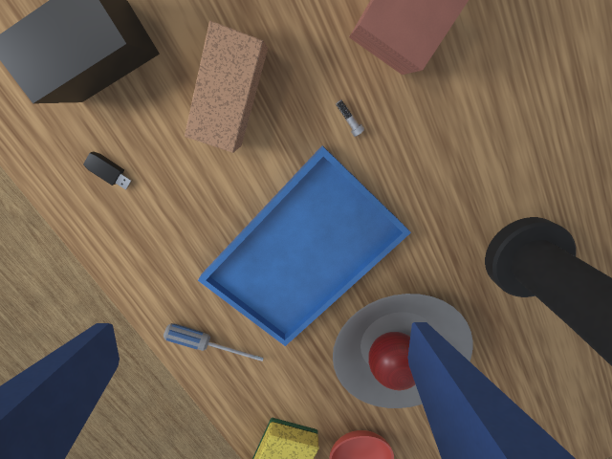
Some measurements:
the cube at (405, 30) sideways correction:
right 9.1 cm
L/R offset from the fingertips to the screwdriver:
left 11.0 cm
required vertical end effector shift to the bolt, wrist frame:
up 5.1 cm
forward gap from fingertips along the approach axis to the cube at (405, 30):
21.8 cm
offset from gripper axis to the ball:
right 10.7 cm and down 19.4 cm
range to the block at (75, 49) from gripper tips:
28.2 cm
